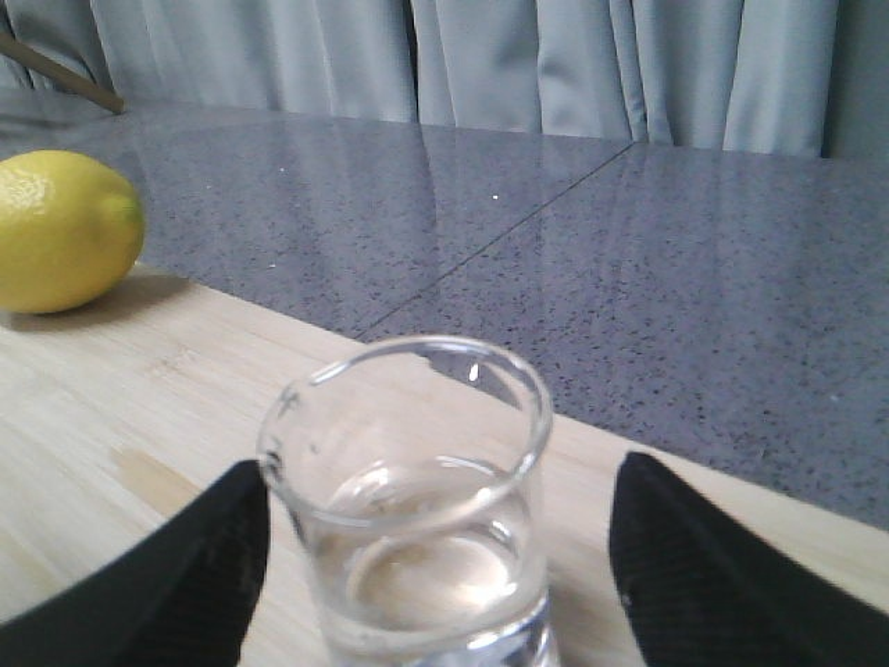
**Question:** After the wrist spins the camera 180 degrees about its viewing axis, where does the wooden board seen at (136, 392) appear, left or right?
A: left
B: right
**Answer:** B: right

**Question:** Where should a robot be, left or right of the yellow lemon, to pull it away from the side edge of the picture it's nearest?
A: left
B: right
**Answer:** B: right

